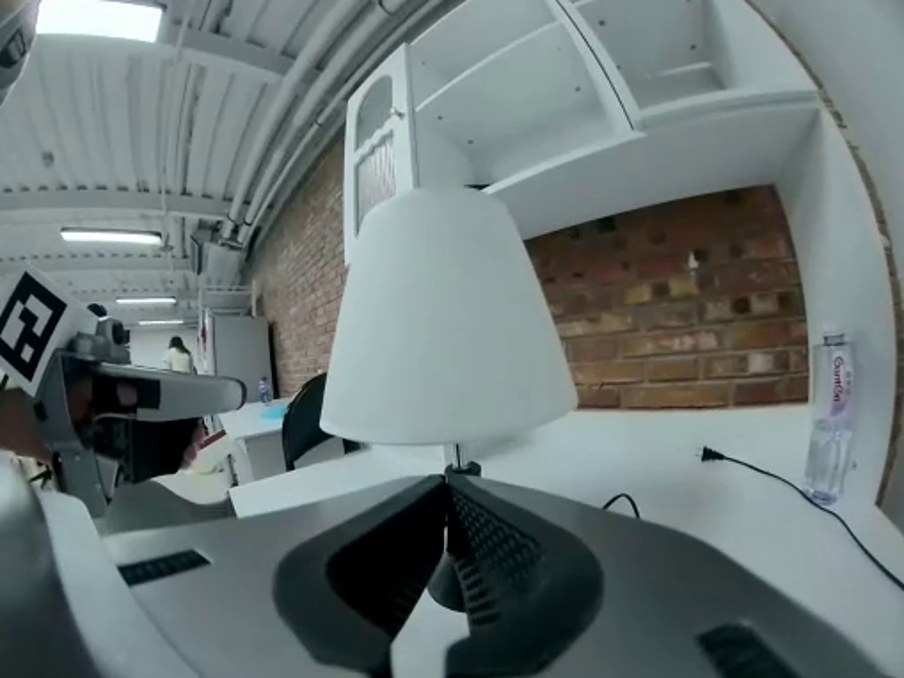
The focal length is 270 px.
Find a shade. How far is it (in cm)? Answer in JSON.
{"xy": [446, 352], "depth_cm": 15.0}
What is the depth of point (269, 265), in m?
2.338
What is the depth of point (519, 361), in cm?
15.7
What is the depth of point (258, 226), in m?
2.660
